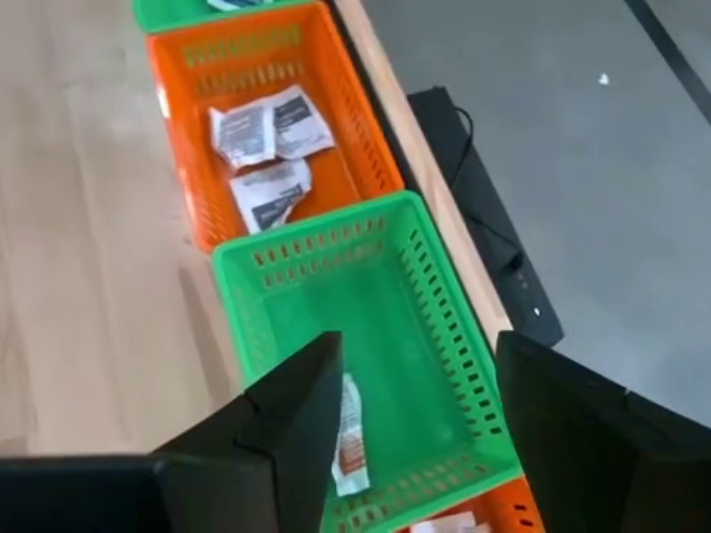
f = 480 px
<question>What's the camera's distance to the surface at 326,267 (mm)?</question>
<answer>292</answer>
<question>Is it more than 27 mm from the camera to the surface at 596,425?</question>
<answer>yes</answer>
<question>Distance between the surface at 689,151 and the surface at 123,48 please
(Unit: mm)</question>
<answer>1571</answer>
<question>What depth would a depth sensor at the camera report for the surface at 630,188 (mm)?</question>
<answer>1328</answer>
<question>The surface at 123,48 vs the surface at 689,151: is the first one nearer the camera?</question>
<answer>yes</answer>
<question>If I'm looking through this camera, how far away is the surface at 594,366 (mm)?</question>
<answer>1145</answer>
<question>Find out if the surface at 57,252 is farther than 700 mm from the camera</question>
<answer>no</answer>
